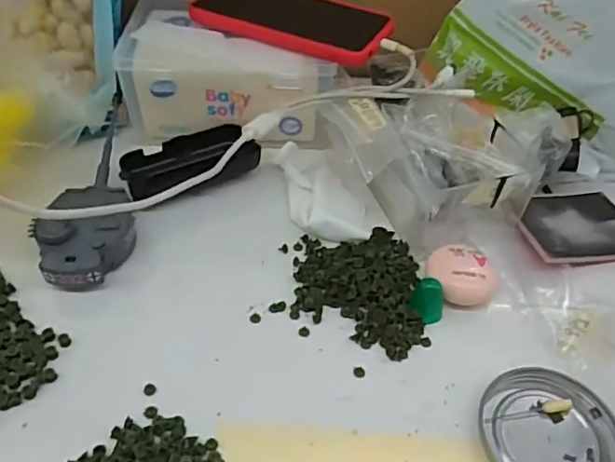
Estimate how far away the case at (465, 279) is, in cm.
38.7
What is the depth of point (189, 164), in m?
0.448
